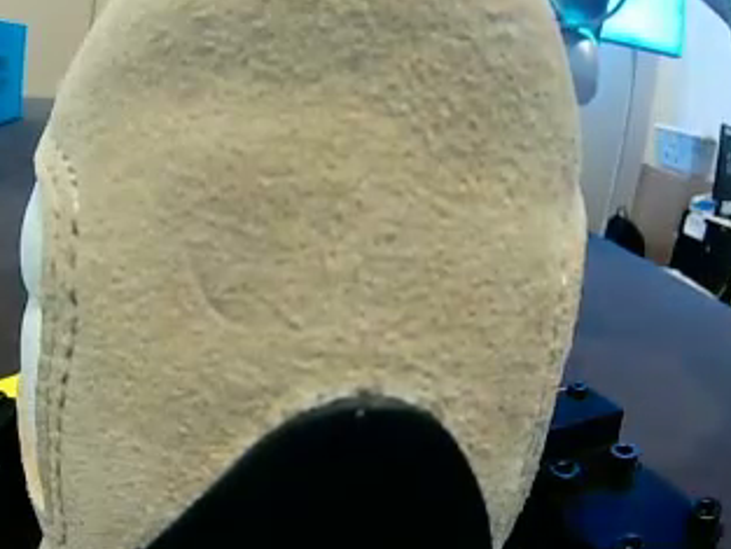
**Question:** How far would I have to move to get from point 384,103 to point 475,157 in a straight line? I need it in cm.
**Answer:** about 1.2cm

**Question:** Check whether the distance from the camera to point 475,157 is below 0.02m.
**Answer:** no

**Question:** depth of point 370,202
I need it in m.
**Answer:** about 0.050m

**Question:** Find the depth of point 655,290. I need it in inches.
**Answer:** about 12.6in

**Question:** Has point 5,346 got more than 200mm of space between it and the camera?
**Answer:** no

